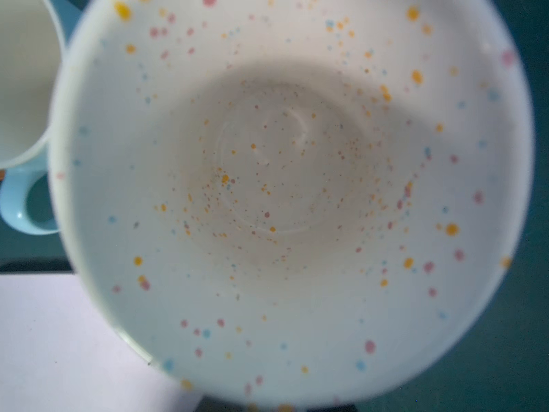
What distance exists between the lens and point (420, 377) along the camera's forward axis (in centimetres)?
21.8

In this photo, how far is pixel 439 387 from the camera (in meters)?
0.219

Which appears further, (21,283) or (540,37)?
(21,283)

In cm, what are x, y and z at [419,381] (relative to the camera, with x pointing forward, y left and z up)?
(21.9, -12.8, -14.5)

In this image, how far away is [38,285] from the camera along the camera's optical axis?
0.229 metres

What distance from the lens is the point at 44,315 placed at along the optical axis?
0.234m

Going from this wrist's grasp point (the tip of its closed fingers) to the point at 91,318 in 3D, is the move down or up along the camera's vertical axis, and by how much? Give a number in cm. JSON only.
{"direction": "down", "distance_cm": 5.9}

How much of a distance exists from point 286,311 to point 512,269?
9.19 inches

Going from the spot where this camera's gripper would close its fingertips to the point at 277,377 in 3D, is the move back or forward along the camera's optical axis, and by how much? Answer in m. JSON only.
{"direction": "back", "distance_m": 0.044}

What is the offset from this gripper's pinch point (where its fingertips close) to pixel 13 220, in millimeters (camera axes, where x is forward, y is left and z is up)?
(16, 128, 37)

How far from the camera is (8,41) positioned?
0.114 metres

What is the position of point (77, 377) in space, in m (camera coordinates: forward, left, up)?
(0.242, 0.201, -0.163)

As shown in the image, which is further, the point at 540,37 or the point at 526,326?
the point at 526,326

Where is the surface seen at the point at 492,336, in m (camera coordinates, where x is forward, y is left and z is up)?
(0.208, -0.184, -0.103)

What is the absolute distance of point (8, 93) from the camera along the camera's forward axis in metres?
0.116

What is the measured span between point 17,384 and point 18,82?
0.299 m

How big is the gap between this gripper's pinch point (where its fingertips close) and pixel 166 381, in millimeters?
207

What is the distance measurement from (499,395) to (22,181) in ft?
1.227

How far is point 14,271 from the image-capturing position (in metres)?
0.229

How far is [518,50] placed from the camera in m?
0.172

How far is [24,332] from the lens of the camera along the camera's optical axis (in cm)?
23.9

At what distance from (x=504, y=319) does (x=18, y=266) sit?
0.452 m

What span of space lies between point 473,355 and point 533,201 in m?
0.130

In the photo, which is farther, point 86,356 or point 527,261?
point 86,356

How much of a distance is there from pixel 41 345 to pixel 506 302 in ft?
1.432

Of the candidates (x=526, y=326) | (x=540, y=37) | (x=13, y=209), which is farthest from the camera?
(x=526, y=326)

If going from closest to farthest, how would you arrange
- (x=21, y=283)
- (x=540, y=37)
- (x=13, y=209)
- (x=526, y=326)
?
(x=13, y=209)
(x=540, y=37)
(x=526, y=326)
(x=21, y=283)
